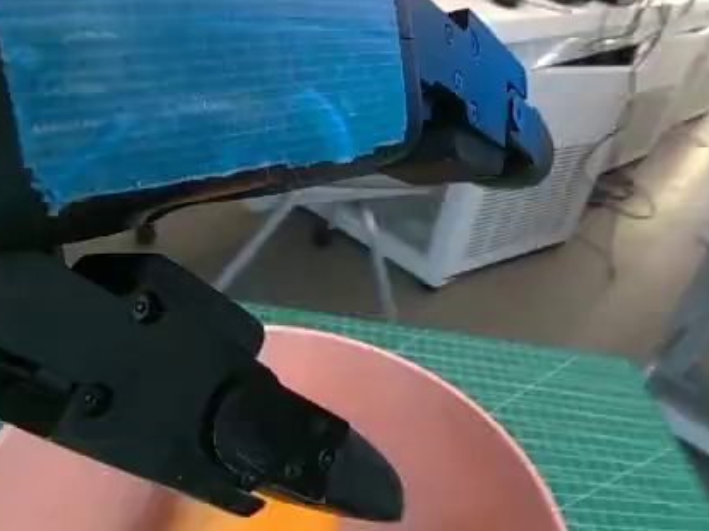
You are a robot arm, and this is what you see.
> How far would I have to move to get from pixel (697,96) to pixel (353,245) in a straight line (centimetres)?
252.6cm
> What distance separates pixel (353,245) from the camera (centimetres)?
189.4cm
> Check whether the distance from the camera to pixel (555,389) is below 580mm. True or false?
true
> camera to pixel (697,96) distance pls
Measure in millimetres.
3417mm
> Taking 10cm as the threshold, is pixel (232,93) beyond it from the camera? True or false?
false
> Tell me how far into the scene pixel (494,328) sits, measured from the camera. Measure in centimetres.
172.6cm
